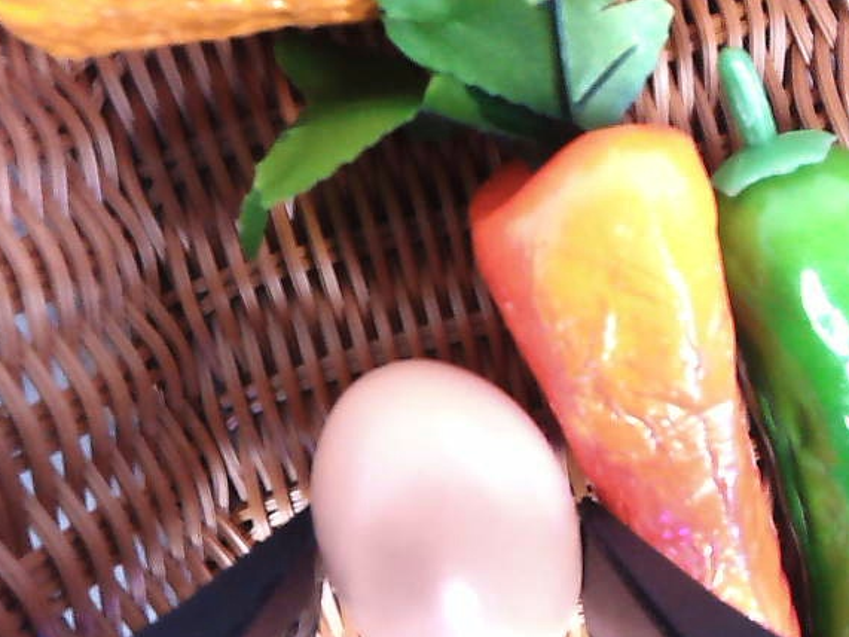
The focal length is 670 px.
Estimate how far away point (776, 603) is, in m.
0.125
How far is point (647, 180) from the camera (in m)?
0.095
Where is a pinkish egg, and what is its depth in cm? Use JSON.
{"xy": [446, 524], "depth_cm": 9.7}
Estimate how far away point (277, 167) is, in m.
0.087
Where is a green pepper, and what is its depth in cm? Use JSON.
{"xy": [836, 387], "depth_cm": 11.3}
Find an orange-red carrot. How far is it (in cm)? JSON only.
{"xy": [637, 371], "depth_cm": 10.4}
